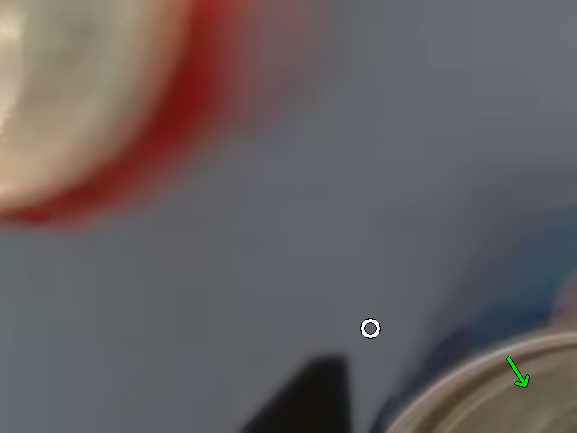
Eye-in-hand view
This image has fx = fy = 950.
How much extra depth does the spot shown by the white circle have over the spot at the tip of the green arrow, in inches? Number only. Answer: 5.9
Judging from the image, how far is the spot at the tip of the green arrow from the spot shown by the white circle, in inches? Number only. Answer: 5.9
